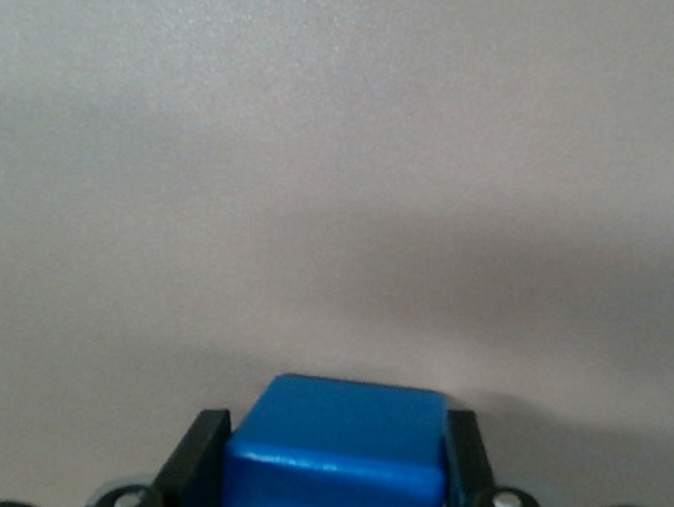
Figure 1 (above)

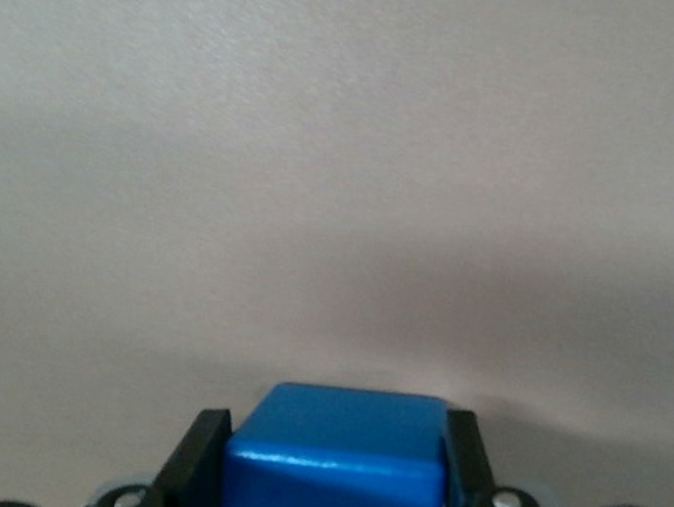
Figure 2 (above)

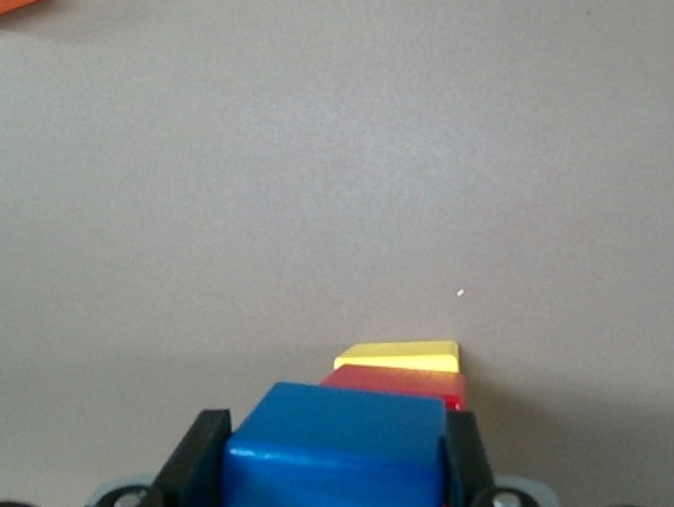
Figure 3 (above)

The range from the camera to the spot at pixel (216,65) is 0.328 m.
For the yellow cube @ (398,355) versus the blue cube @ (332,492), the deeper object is the yellow cube.
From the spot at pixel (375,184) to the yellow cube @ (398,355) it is 0.084 m.
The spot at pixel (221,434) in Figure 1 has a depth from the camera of 0.153 m.
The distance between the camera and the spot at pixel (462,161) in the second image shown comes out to 0.175 m.
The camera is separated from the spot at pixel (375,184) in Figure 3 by 0.311 m.
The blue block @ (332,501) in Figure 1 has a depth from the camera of 0.139 m.
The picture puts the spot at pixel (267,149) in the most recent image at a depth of 0.322 m.
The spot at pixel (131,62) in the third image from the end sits 0.185 m from the camera.
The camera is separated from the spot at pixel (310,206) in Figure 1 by 0.182 m.
